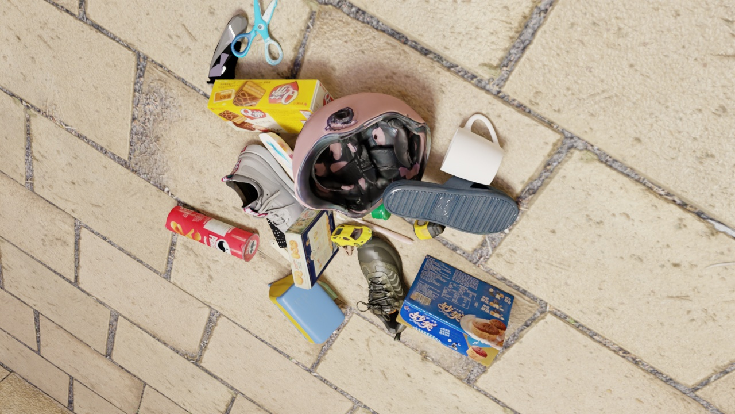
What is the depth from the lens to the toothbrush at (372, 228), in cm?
113.9
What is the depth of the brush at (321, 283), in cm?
130.2
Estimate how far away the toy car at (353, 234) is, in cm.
113.8
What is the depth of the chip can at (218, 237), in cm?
131.1
